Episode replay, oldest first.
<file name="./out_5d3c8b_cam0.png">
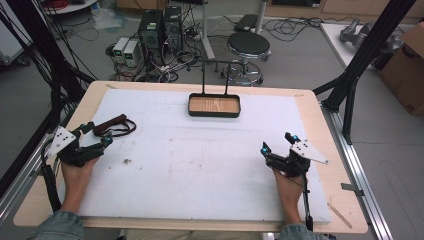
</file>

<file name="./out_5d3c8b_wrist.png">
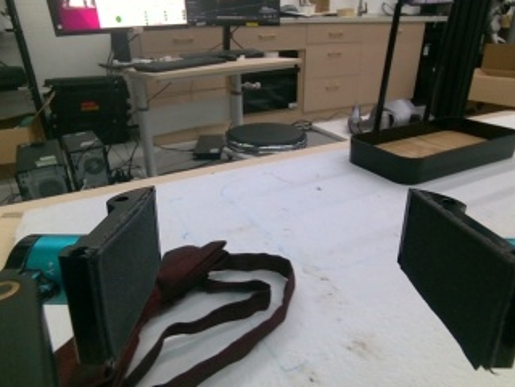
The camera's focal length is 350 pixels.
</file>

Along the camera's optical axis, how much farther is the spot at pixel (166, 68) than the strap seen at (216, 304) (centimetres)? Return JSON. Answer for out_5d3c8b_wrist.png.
{"answer_cm": 113}
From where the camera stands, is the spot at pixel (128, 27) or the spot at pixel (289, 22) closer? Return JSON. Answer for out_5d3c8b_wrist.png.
{"answer": "spot at pixel (128, 27)"}
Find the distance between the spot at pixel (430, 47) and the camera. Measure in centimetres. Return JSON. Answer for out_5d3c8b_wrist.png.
{"answer_cm": 334}
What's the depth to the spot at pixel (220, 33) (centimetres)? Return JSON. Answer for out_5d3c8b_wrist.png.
{"answer_cm": 242}
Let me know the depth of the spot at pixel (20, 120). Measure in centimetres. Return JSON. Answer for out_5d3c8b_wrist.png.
{"answer_cm": 214}
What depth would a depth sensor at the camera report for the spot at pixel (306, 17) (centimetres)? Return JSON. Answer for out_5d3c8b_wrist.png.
{"answer_cm": 269}
